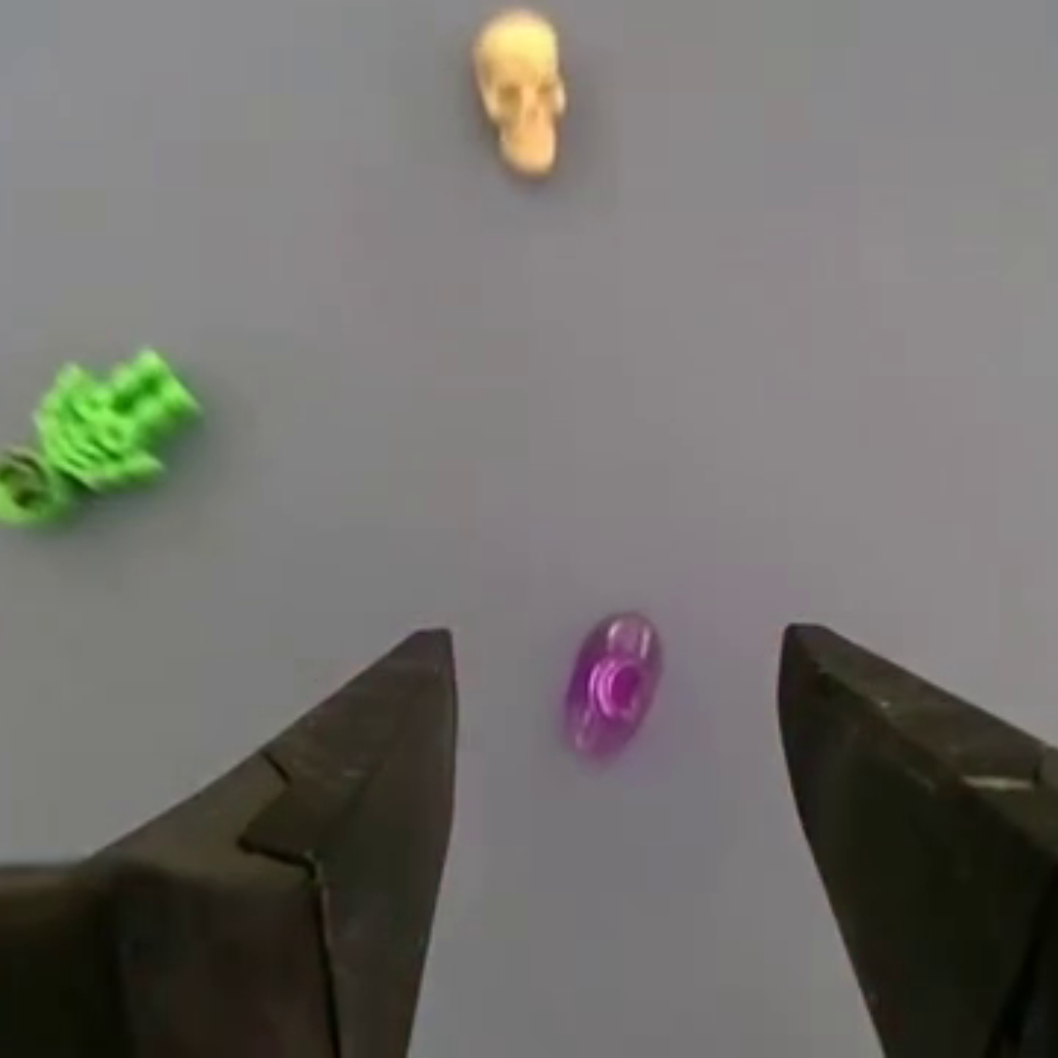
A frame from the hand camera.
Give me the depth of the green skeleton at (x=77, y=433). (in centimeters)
I'd estimate 14.8 cm.
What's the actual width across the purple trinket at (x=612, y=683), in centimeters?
Around 1.5 cm, I'd say.
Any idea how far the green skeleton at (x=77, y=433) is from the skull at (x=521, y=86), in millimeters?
About 92 mm.
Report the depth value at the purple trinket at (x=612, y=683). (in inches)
Roughly 6.2 in from the viewpoint.
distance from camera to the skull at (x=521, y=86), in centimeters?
I'd say 16.0 cm.
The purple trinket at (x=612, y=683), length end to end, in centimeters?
2.5 cm.
